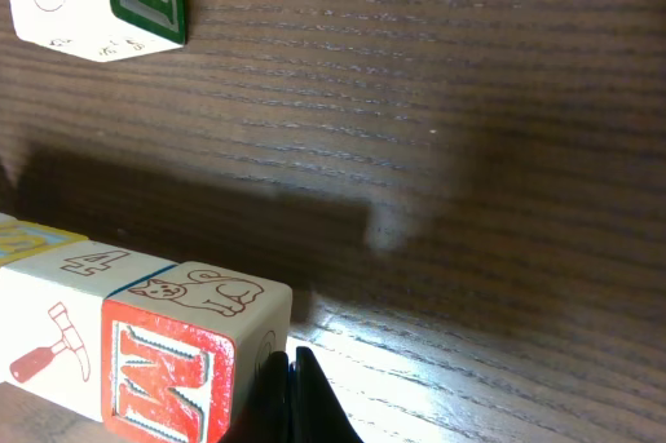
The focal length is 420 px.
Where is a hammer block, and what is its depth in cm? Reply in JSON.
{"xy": [57, 284], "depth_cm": 9.3}
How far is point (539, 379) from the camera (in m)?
0.098
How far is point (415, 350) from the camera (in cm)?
10.8
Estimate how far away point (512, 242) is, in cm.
9.5
